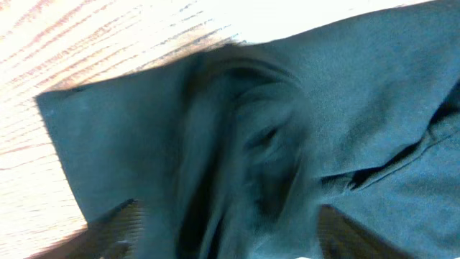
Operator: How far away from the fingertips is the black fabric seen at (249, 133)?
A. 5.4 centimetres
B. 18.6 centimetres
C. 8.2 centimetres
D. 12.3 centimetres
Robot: C
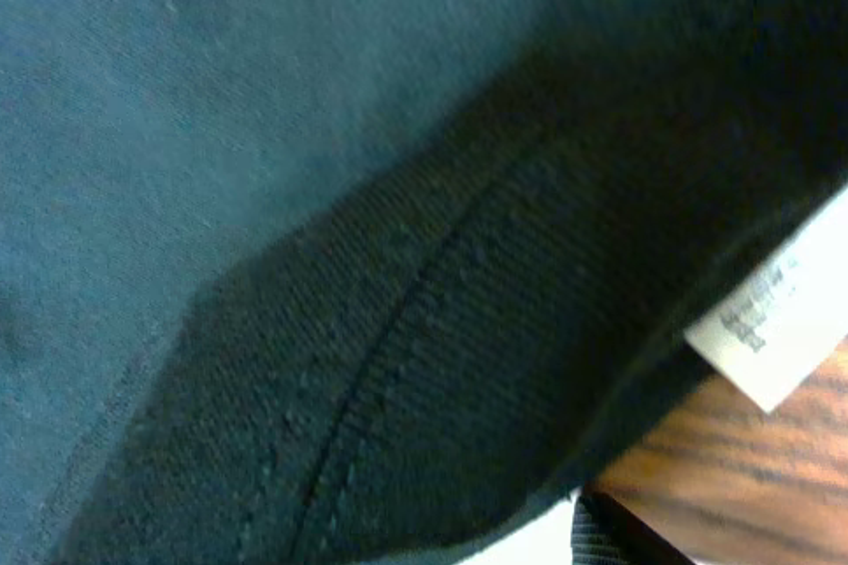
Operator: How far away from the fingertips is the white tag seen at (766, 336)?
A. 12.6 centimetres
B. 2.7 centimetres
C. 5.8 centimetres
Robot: C
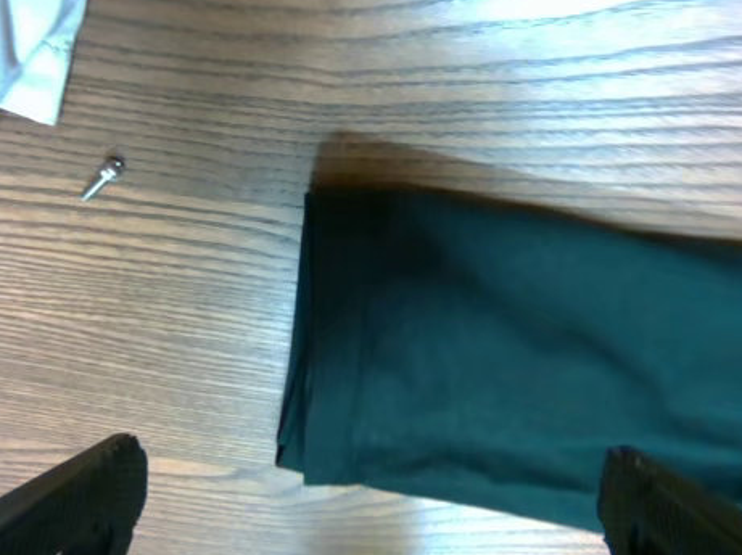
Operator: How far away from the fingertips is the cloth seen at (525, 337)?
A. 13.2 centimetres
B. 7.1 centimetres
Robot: A
